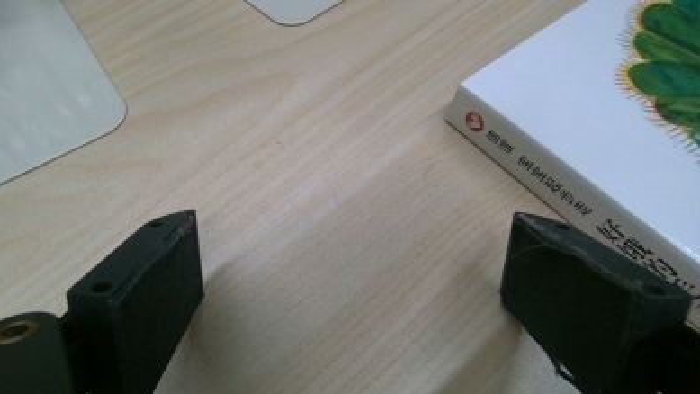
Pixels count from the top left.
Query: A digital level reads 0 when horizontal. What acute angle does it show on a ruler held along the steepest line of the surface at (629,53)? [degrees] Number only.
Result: 1
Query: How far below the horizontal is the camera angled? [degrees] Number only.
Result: 59
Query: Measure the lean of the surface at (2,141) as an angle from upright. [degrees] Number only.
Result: 89
